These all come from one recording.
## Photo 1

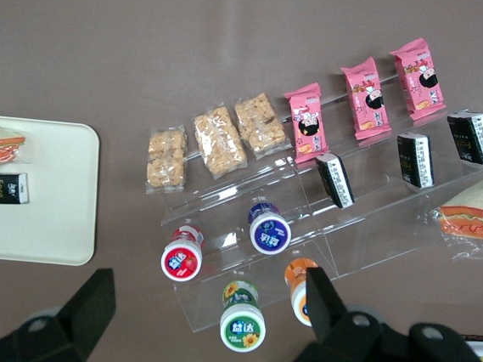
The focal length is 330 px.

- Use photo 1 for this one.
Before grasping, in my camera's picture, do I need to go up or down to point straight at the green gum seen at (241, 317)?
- down
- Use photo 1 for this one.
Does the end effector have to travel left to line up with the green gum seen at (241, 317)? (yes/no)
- no
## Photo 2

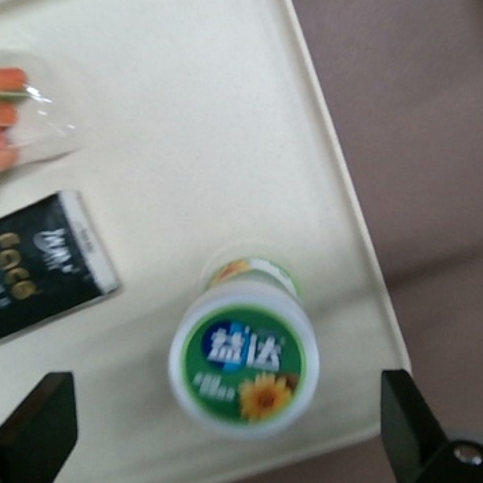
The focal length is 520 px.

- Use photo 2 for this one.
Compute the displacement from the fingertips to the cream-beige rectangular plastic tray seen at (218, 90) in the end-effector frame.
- 15 mm left; 93 mm up; 122 mm forward
